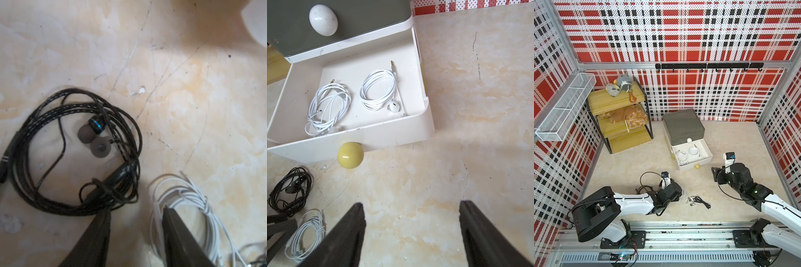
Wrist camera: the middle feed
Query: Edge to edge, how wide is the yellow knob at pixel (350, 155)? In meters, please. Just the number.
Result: 0.028
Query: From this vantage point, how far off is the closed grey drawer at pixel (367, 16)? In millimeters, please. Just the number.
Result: 193
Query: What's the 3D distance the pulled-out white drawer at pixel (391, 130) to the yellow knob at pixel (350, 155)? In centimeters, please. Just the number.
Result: 5.3
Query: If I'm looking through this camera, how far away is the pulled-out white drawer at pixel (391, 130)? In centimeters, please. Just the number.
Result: 16.9
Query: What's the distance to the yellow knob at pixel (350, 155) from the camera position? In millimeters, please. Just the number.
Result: 172
